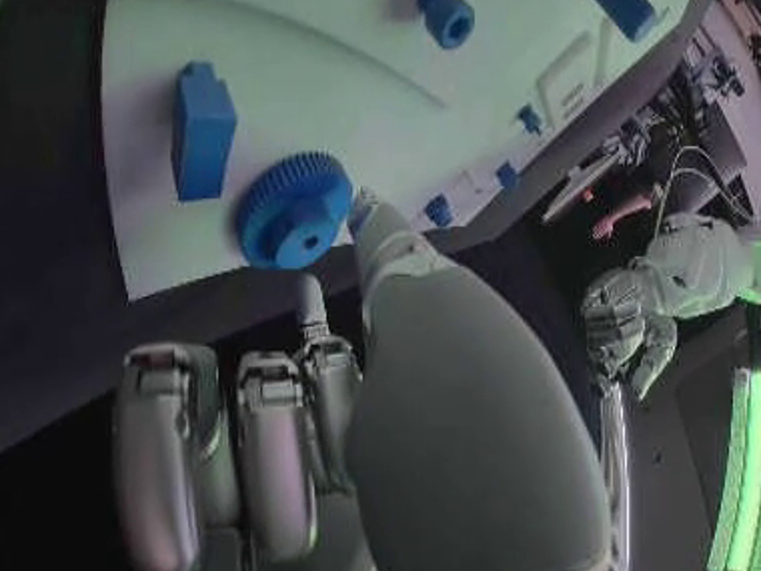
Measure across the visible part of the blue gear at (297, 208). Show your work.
True size ≈ 5.7 cm
Edge pixels: (246, 260), (341, 165)
Size in pixels = √((341 − 246)² + (260 − 165)²) = 134 px
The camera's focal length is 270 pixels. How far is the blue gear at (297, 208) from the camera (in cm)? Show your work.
Distance from the camera = focal length × true size / size in pixels = 270 × 5.7 / 134 = 11.5 cm
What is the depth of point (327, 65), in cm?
7.4
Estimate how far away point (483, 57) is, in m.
0.098
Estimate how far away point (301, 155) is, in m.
0.103
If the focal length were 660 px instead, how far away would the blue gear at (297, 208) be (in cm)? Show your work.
Distance from the camera = focal length × true size / size in pixels = 660 × 5.7 / 134 = 28.1 cm
